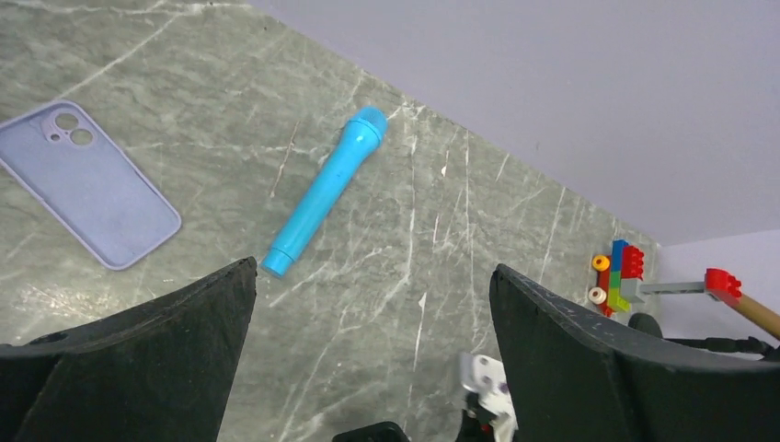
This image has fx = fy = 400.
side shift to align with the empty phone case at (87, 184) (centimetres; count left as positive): 26.7
